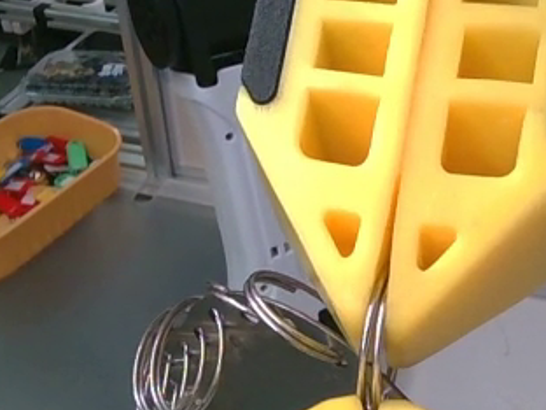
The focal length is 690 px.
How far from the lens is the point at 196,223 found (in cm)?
81.7

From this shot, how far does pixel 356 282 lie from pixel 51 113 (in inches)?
33.96

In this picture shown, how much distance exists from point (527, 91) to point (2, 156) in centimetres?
87.2

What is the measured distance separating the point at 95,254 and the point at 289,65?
0.715 metres

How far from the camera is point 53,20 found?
4.010 feet

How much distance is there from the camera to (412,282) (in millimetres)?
86

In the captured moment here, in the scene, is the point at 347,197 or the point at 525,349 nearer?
the point at 347,197

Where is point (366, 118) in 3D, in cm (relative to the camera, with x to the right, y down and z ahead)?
(1.3, -1.2, 9.5)

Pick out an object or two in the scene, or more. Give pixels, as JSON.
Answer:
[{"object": "keyring", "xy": [370, 375]}]

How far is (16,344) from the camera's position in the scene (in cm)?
69.2

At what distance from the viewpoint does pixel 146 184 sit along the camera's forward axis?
876 mm

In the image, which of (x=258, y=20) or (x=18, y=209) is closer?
(x=258, y=20)

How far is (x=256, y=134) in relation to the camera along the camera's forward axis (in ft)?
0.316

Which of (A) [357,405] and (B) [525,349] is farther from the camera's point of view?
(B) [525,349]

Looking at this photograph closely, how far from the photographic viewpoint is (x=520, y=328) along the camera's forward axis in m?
0.676

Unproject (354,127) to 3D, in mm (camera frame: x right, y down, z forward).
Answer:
(12, -11, 97)

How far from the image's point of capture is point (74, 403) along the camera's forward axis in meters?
0.637

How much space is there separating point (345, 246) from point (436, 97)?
23 millimetres
